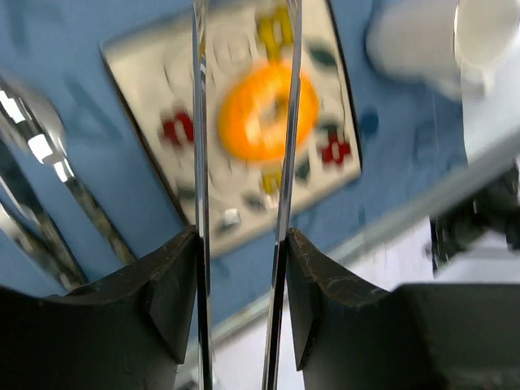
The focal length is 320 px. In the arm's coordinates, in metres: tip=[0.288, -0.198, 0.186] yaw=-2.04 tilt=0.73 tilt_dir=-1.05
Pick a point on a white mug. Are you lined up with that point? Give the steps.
White mug: pixel (447, 44)
Spot straight below the gripper: (172, 172)
Error right in the image ≈ 0.210 m
Error up in the image ≈ 0.105 m
Image right, in the arm's axes = (cos(yaw), sin(yaw)) = (cos(-2.04), sin(-2.04)) = (-0.452, -0.892)
Image up, in the arm's axes = (-sin(yaw), cos(yaw)) = (0.892, -0.452)
Move = error right * image right + error up * image up = 0.210 * (-0.452, -0.892) + 0.105 * (0.892, -0.452) = (-0.001, -0.235) m
Target = tip + move = (0.288, -0.198) + (-0.001, -0.235) = (0.287, -0.433) m
Length of the move = sqrt((-0.001)^2 + (-0.235)^2) = 0.235 m
Lined up (within 0.02 m)? 0.235 >= 0.02, so no
